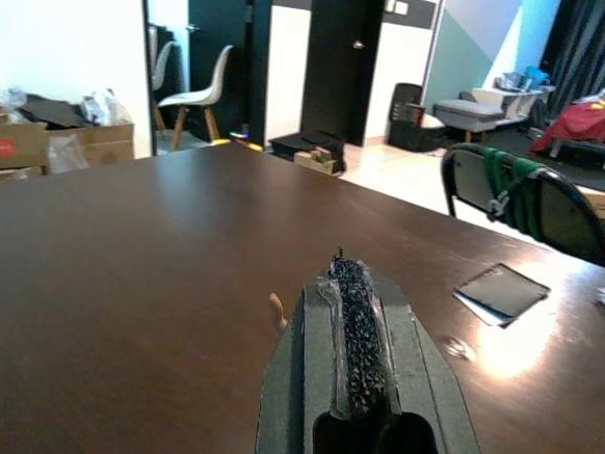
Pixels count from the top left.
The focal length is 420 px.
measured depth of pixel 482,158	31.8 inches.
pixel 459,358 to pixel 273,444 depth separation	10.0 inches.
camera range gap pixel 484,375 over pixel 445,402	9.3 inches.
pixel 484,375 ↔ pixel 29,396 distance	11.9 inches.
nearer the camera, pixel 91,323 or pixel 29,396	Pixel 29,396.
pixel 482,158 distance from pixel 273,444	33.1 inches.
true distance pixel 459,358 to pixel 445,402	10.9 inches.
